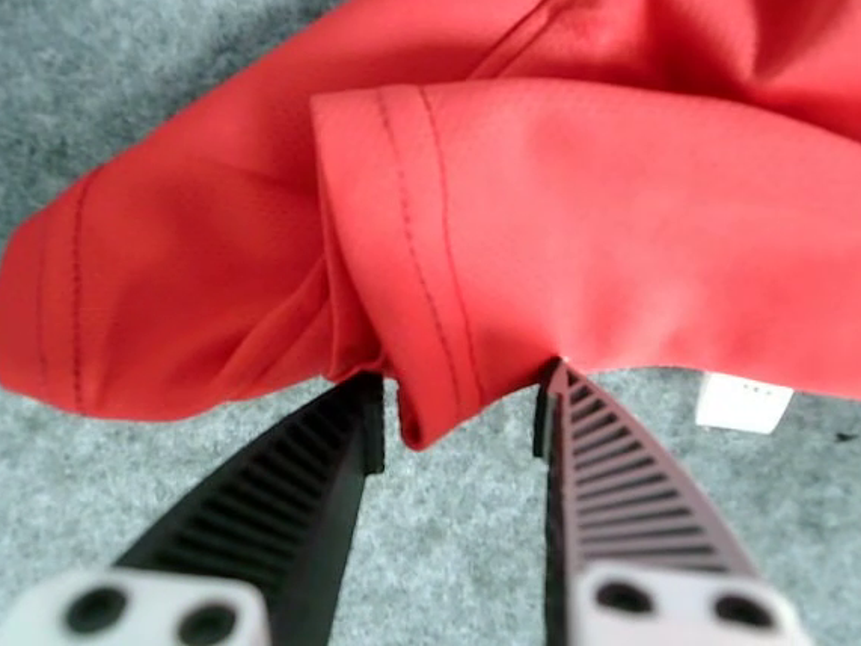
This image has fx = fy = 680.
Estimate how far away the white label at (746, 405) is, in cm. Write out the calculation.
True size ≈ 1.8 cm
Endpoints: (699, 398), (783, 412)
Size in pixels = √((783 - 699)² + (412 - 398)²) = 85 px
Depth = focal length · true size / size in pixels = 680 · 1.8 / 85 = 14.4 cm
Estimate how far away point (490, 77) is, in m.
0.12
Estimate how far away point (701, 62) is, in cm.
11.8
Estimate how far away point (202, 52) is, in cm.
13.0
